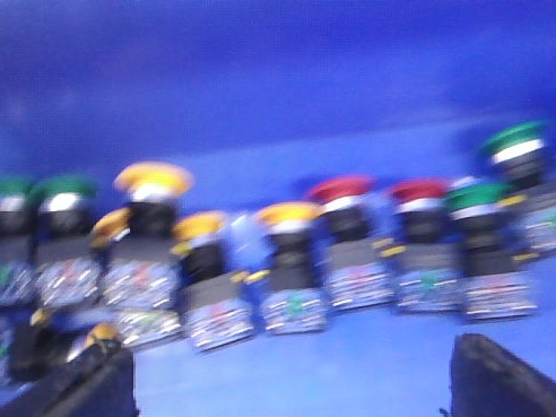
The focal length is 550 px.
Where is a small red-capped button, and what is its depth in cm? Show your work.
Pixel: (415, 189)
Opposite edges: (390, 193), (445, 185)
Span in the image = √((445 - 390)² + (193 - 185)²) = 56 px
Real span ≈ 3.1 cm
Depth = focal length × real span / span in the image = 550 × 3.1 / 56 = 30.4 cm
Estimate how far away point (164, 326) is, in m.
0.306
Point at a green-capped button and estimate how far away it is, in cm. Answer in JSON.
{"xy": [523, 132], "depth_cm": 32.4}
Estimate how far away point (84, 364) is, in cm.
9.3
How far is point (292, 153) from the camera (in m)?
0.362
